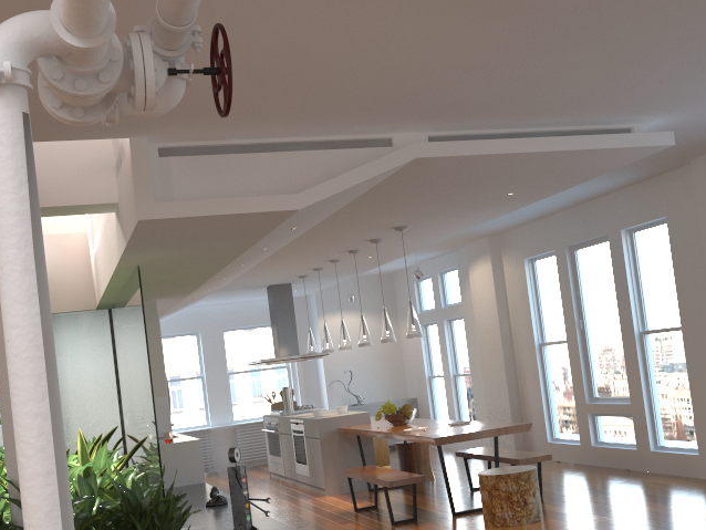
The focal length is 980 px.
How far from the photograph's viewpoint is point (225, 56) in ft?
9.01

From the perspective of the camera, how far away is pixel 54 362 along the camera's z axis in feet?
7.65

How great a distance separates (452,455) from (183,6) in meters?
10.9

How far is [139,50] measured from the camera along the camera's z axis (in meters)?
2.70

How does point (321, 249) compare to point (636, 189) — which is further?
point (321, 249)

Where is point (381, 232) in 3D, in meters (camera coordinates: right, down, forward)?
(0.26, -0.29, 8.94)

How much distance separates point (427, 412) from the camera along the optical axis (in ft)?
48.1

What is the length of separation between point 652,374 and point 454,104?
4814mm

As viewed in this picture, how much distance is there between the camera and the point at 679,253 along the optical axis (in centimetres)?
847

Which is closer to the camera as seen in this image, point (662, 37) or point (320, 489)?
point (662, 37)

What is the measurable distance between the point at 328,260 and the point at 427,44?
258 inches

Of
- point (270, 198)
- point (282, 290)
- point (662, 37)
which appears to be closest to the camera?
point (662, 37)

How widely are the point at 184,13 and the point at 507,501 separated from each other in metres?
5.50

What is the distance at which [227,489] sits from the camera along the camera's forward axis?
12332 mm

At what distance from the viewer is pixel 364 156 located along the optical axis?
5.80m

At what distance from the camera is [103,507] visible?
20.4 ft

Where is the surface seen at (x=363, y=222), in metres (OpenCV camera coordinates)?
(0.09, -0.35, 8.17)

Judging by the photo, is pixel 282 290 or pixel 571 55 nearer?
pixel 571 55

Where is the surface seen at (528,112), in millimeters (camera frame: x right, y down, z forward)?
(1025, -890, 5724)

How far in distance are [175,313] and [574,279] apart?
626cm

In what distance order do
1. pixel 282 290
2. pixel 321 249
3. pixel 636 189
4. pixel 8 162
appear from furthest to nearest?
pixel 282 290 → pixel 321 249 → pixel 636 189 → pixel 8 162

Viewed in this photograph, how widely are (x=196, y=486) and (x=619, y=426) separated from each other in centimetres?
427

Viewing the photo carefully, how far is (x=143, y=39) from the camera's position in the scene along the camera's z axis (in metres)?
2.72
